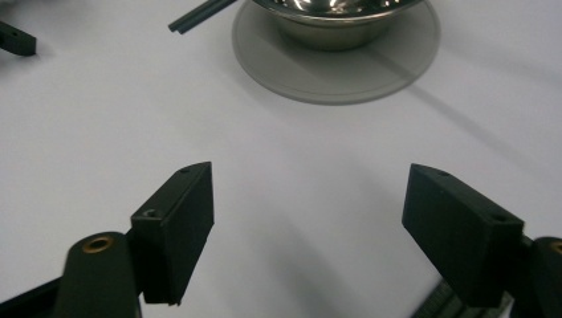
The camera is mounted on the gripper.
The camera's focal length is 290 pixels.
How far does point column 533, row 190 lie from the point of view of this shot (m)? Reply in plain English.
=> The range from the camera to point column 533, row 190 is 0.154 m.
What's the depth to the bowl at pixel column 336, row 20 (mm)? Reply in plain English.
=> The depth of the bowl at pixel column 336, row 20 is 158 mm.
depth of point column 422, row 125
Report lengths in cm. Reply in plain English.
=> Measured from the camera, point column 422, row 125 is 17.8 cm away.
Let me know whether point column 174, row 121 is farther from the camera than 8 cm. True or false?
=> True
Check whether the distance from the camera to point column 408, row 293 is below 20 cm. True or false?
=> True
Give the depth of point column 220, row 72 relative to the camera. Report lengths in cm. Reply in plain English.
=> The range from the camera to point column 220, row 72 is 21.3 cm.
